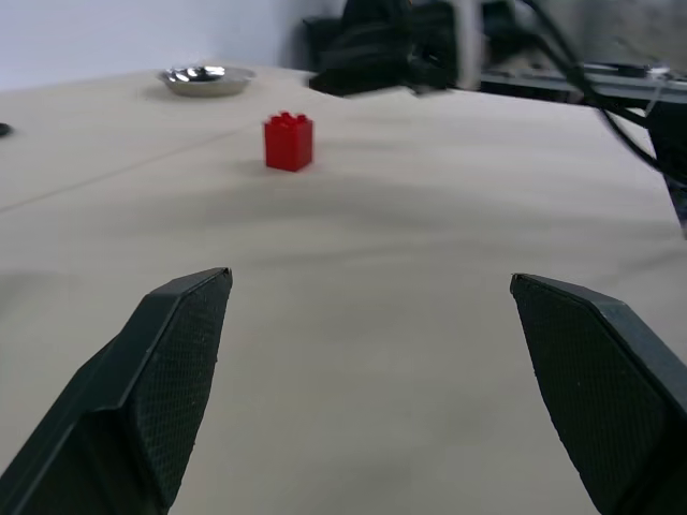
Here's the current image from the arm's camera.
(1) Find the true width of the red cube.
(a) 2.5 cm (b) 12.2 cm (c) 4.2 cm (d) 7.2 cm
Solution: c
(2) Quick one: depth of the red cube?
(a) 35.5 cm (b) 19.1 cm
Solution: a
